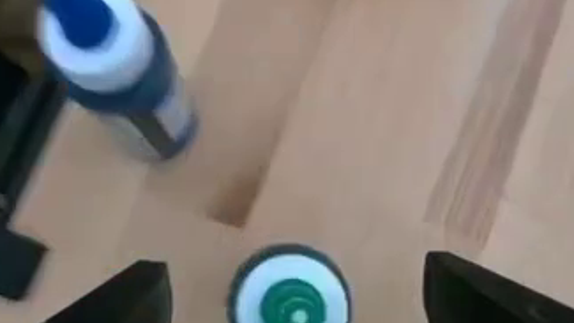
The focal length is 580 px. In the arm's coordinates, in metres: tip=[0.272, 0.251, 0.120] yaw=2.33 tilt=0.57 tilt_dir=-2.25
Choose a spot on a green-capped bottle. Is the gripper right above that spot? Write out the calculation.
Green-capped bottle: pixel (292, 307)
Where the gripper would land: (299, 279)
Error right in the image ~ -0.001 m
Error up in the image ~ -0.007 m
Image right, in the arm's axes = (cos(yaw), sin(yaw)) = (cos(2.33), sin(2.33)) = (-0.688, 0.725)
Image up, in the arm's axes = (-sin(yaw), cos(yaw)) = (-0.725, -0.688)
Move = error right * image right + error up * image up = -0.001 * (-0.688, 0.725) + (-0.007) * (-0.725, -0.688) = (0.006, 0.004) m
Target = tip + move = (0.272, 0.251) + (0.006, 0.004) = (0.278, 0.255) m
Length of the move = sqrt(0.006**2 + 0.004**2) = 0.007 m
Lined up (within 0.02 m)? 0.007 < 0.02, so yes
